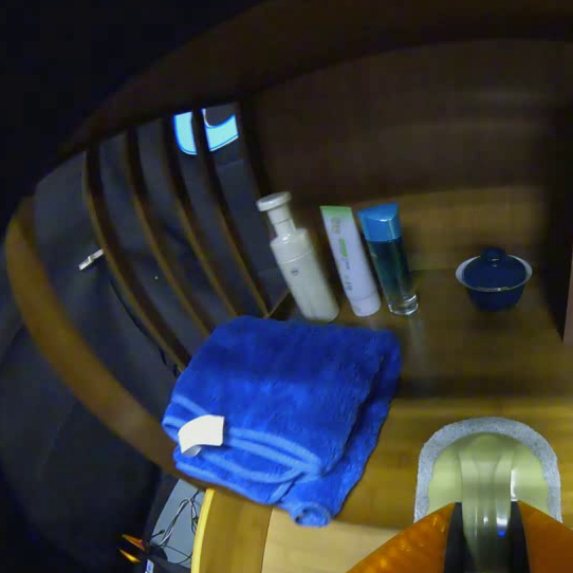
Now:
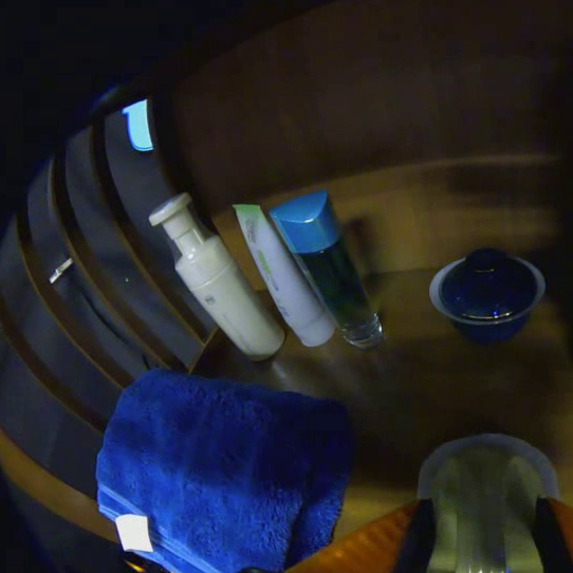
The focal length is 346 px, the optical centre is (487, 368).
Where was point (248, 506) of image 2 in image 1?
[330, 392]
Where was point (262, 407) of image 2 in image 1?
[345, 333]
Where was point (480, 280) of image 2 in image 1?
[490, 266]
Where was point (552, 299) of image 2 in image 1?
[538, 284]
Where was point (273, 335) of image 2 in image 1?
[333, 306]
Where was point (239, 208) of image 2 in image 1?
[325, 209]
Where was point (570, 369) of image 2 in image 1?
[551, 329]
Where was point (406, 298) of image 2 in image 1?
[435, 286]
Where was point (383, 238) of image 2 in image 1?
[419, 244]
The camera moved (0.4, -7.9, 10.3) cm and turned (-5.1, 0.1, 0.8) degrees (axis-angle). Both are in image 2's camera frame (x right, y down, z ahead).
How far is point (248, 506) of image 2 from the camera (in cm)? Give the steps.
Match in image 1: (330, 392)
Lens distortion: too large to triangulate
Estimated depth: about 12.4 cm
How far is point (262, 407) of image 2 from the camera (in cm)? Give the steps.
Match in image 1: (345, 333)
Lens distortion: too large to triangulate
Estimated depth: about 15.7 cm
